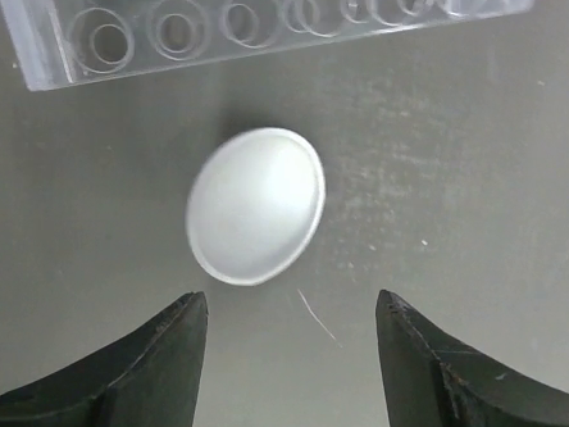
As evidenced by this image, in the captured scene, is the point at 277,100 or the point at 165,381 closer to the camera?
the point at 165,381

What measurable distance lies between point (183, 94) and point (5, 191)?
6.4cm

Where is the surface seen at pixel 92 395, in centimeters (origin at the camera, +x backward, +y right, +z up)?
(-7.3, -2.8, -2.7)

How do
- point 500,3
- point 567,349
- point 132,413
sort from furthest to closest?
point 567,349
point 500,3
point 132,413

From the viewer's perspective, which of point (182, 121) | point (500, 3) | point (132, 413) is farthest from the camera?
point (182, 121)

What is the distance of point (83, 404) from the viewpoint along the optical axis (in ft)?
0.22

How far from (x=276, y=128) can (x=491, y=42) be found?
0.268 ft

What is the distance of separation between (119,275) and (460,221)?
0.13 m

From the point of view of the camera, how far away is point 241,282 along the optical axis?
165 millimetres

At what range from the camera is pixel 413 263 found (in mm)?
196

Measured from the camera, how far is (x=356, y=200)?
0.600ft

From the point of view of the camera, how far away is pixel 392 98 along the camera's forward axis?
0.17m

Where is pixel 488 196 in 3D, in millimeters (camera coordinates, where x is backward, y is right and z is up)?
(-194, 79, 6)

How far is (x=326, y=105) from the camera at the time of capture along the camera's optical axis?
0.17m

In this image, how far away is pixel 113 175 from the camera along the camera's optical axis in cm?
16.3

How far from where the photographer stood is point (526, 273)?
209 millimetres

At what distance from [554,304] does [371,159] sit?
0.368 ft

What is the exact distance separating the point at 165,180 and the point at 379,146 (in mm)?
75

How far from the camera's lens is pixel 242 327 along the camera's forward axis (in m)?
0.19

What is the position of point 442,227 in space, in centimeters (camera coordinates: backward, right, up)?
(-19.4, 6.1, -0.6)

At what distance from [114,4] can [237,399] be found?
147 millimetres

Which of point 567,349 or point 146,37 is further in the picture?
point 567,349

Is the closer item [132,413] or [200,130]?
[132,413]
